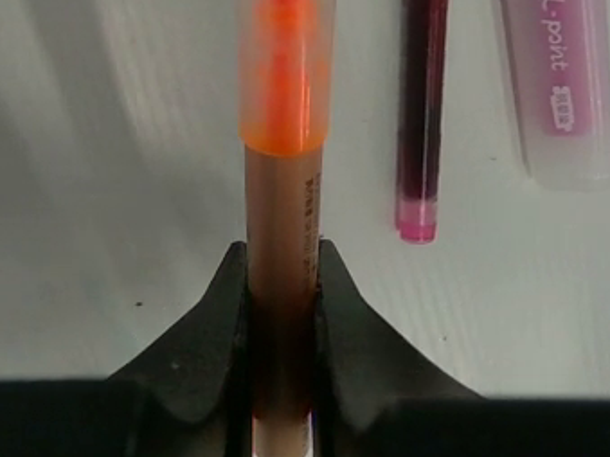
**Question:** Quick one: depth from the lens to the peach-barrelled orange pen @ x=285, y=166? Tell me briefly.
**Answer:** It's roughly 9.9 cm from the lens.

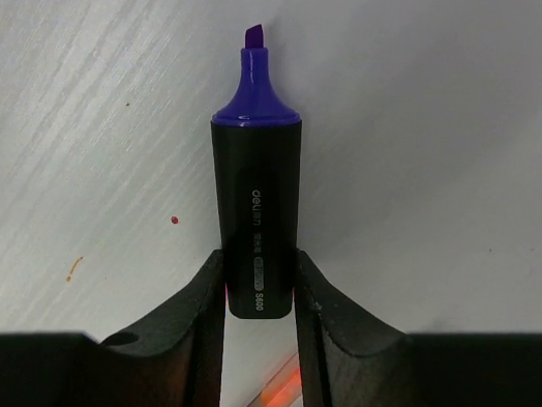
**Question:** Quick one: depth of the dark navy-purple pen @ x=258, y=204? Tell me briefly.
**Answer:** It's roughly 12.6 cm from the lens.

